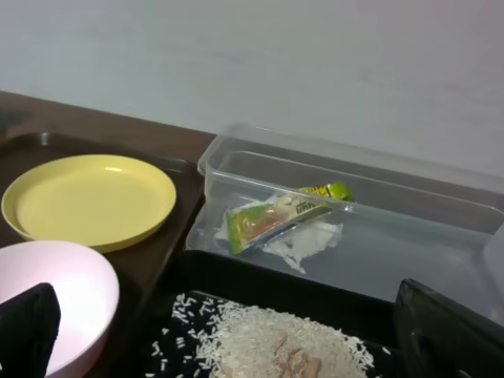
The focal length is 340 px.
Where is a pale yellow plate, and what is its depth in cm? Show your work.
Pixel: (90, 200)
Edge pixels: (10, 186), (168, 213)
Apparent size = sqrt((168 - 10)^2 + (213 - 186)^2) = 160 px
True size: about 18.2 cm
Depth = focal length * true size / apparent size = 340 * 18.2 / 160 = 38.7 cm
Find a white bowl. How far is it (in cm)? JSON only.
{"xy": [62, 264], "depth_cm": 27.0}
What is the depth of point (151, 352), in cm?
24.8
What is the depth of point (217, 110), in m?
0.60
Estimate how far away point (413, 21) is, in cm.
47.0
